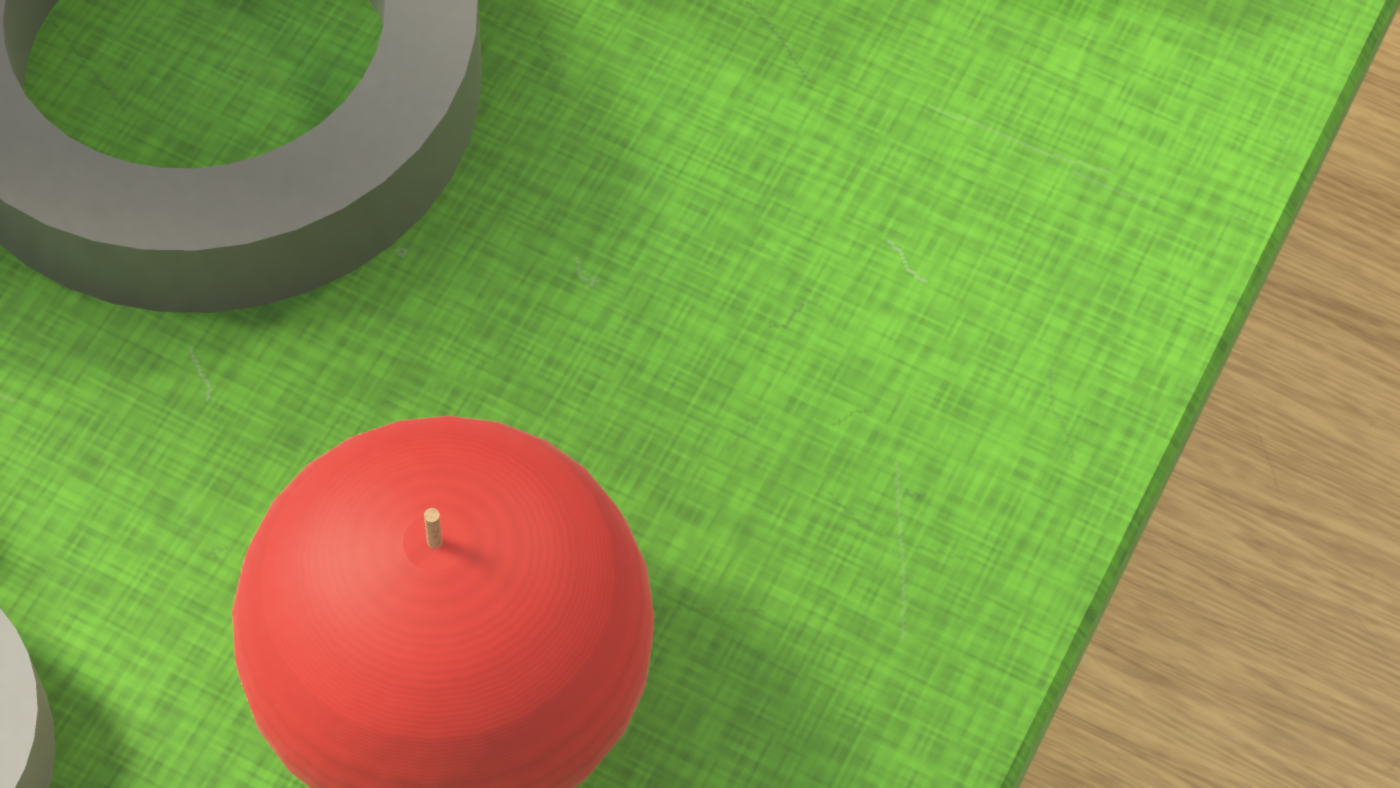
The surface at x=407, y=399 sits 0.568 m from the camera.
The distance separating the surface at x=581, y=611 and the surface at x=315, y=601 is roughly 0.044 m.
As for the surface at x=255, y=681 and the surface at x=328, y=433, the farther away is the surface at x=328, y=433.
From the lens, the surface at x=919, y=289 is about 0.583 m away.
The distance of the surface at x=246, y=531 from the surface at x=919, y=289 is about 0.142 m.
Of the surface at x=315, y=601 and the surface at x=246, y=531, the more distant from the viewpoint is the surface at x=246, y=531.
